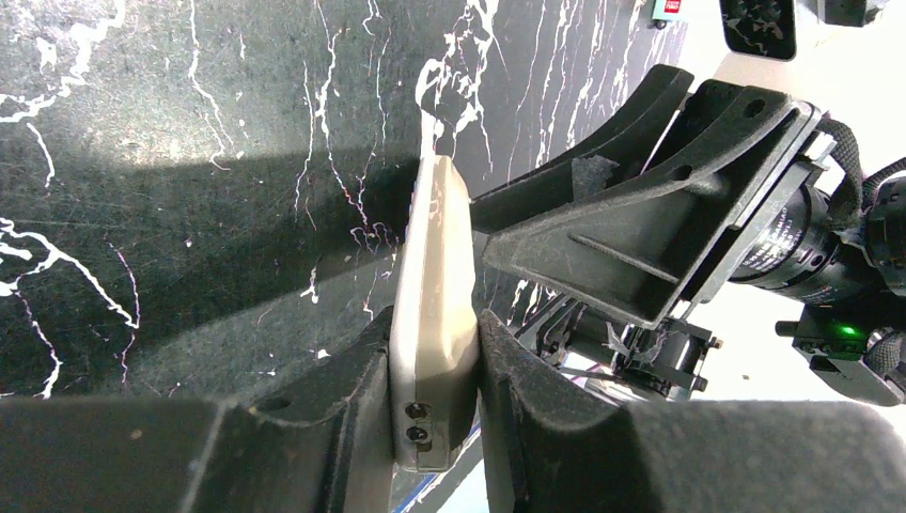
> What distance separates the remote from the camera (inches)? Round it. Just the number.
4
